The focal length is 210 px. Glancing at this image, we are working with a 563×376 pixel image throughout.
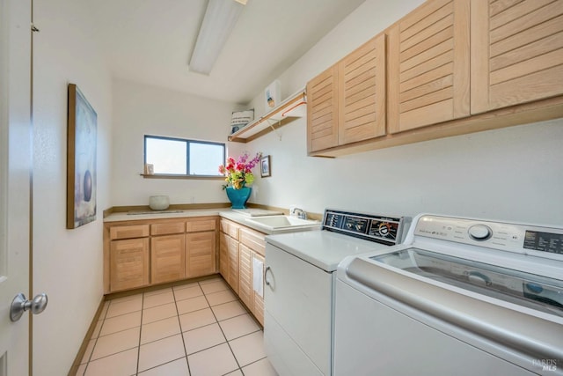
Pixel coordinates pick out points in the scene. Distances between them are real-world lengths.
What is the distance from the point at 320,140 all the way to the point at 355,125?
12.3 inches

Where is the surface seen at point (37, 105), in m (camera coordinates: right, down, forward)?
(-1.15, -0.39, 1.00)

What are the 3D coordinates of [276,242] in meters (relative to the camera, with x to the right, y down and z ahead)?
(-0.03, 0.34, 1.34)

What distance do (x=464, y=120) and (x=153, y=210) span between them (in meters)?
3.41

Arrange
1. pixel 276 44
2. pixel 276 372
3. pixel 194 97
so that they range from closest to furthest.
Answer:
pixel 276 372
pixel 276 44
pixel 194 97

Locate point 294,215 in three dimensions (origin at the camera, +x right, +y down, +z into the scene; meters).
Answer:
(0.14, 0.30, 2.33)

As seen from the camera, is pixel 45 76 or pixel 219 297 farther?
pixel 219 297

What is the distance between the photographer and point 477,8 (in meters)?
0.83

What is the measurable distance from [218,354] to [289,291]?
0.94 meters

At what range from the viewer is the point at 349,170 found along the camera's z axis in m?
1.76

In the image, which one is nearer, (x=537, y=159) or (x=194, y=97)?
(x=537, y=159)

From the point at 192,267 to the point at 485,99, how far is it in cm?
309

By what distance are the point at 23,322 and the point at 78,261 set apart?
3.80 feet

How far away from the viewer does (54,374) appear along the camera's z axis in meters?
1.14

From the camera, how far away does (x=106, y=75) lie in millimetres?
2434

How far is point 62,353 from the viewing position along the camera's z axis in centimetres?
125

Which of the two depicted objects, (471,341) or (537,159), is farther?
(537,159)

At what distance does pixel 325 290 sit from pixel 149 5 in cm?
240

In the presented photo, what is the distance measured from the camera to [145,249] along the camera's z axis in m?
2.54

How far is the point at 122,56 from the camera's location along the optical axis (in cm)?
238

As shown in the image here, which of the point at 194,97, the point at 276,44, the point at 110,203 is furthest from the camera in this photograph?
the point at 194,97

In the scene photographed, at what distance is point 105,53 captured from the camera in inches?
88.7

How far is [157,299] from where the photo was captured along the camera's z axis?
95.7 inches
